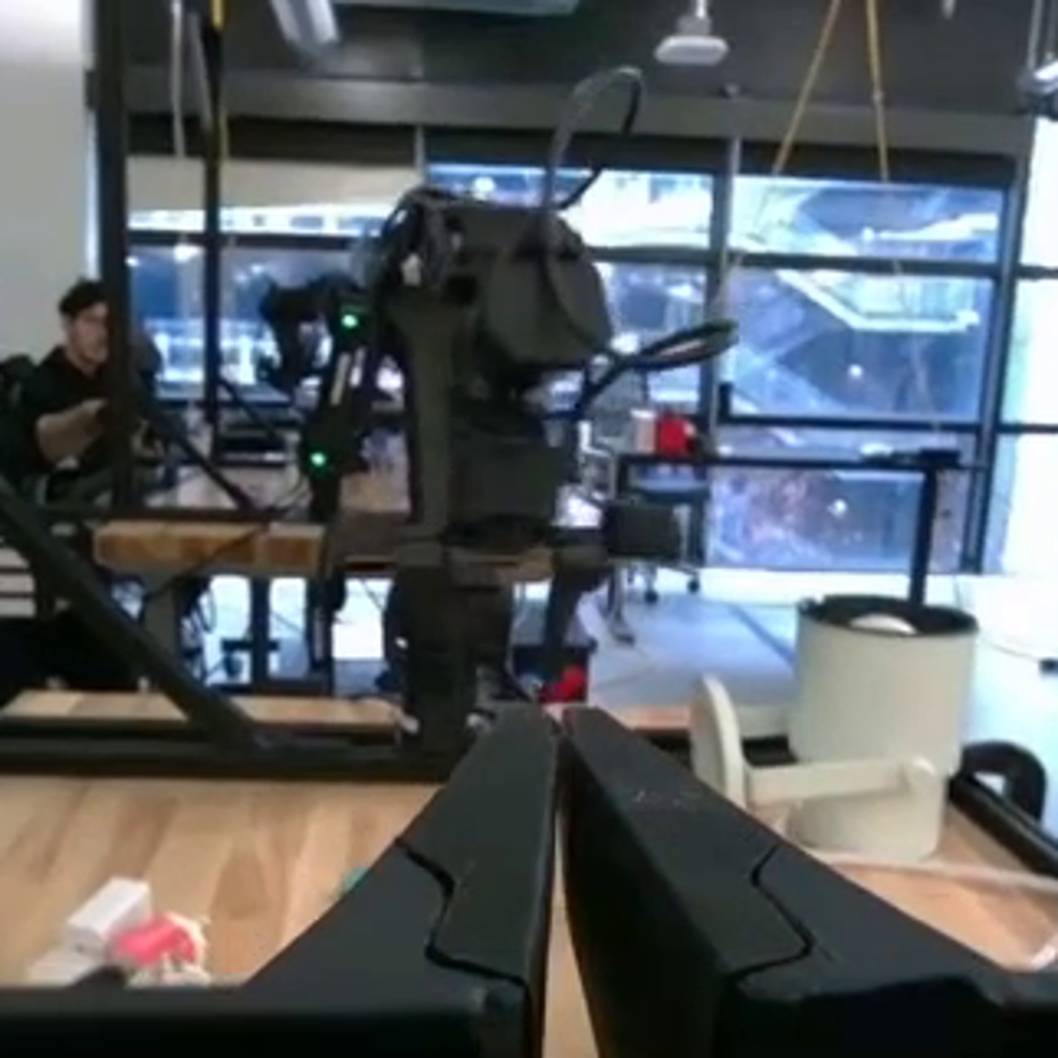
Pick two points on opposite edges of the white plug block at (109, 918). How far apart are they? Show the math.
True size ≈ 4.5 cm
Edge pixels: (76, 951), (144, 884)
Size in pixels = √((144 − 76)² + (951 − 884)²) = 95 px
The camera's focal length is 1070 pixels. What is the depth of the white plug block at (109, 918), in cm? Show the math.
Distance from the camera = focal length × true size / size in pixels = 1070 × 4.5 / 95 = 50.7 cm
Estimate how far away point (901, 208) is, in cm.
438.2
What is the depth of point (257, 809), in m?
0.70
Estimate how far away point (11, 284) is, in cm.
343.6
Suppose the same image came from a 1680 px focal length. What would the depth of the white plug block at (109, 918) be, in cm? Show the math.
Distance from the camera = focal length × true size / size in pixels = 1680 × 4.5 / 95 = 79.6 cm
